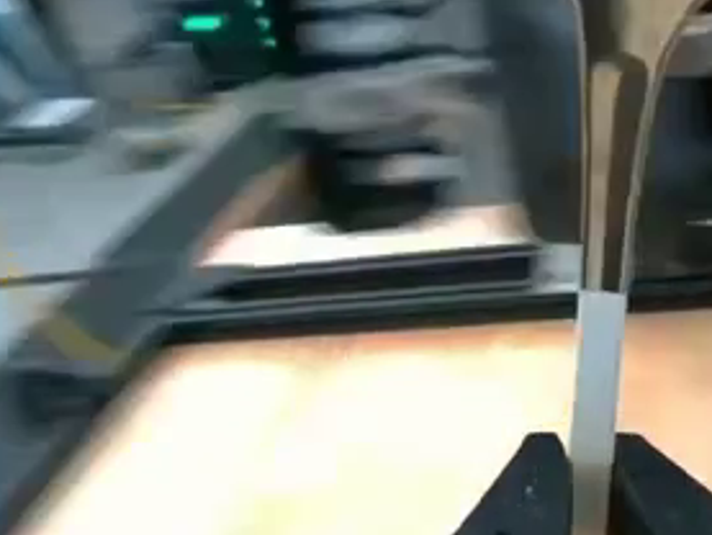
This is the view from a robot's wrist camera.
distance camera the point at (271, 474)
47.0 cm
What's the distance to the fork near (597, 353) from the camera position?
9.3 cm
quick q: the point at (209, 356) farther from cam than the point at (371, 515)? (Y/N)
Y
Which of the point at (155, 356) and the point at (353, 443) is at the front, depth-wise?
the point at (353, 443)
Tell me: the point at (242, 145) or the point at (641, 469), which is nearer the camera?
the point at (641, 469)
